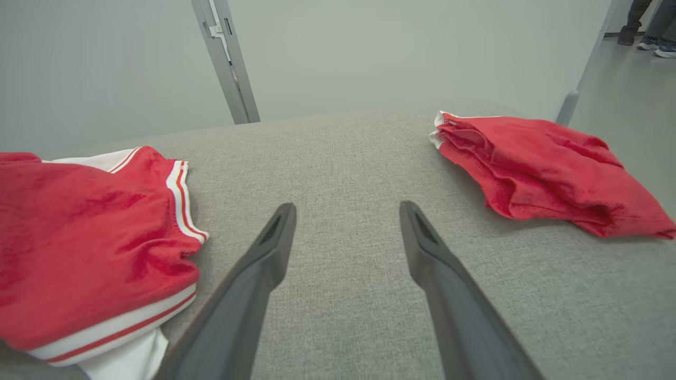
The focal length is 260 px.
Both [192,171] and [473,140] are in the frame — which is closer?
[473,140]

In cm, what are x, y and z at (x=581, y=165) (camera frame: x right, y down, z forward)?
(21.2, -2.0, 21.8)

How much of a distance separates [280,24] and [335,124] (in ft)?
1.288

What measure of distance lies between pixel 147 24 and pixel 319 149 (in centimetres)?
59.7

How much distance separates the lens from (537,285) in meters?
0.176

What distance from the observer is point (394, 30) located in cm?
64.3

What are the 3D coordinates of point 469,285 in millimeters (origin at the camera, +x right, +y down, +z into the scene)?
(34, 25, 66)

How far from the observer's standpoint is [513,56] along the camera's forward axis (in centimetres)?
69.9

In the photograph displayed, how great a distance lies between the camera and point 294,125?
1.352ft

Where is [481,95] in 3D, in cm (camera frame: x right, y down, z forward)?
(43.3, -28.0, 76.7)

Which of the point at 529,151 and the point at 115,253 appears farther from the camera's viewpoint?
the point at 529,151

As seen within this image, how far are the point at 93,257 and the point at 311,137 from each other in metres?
0.259

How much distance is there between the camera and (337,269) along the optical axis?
19.4cm

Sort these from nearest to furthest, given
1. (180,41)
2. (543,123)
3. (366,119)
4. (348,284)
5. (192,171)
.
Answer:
(348,284)
(543,123)
(192,171)
(366,119)
(180,41)

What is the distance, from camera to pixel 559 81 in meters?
0.750

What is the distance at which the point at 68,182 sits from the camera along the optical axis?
0.207 m

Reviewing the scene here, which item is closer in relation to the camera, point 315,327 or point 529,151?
point 315,327

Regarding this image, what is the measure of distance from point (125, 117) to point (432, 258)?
0.916 m

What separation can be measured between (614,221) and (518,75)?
0.725m

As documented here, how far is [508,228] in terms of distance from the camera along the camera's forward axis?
0.212 meters

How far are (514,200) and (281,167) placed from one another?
0.749 feet

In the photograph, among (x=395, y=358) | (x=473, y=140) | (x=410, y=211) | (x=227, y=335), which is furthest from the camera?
(x=473, y=140)

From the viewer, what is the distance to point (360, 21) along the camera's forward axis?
2.053 ft
